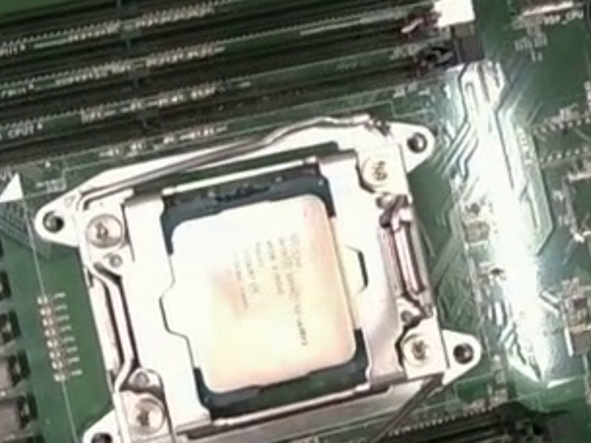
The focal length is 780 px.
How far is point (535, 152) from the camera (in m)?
0.206
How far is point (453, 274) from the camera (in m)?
0.202
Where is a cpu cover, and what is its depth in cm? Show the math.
Location: (385, 269)
Edges: (98, 329), (422, 255)
Size in pixels = sqrt((422 - 98)**2 + (329 - 255)**2) = 332 px
Actual size ~ 8.2 cm
Depth = focal length * actual size / size in pixels = 780 * 8.2 / 332 = 19.3 cm
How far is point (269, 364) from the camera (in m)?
0.188
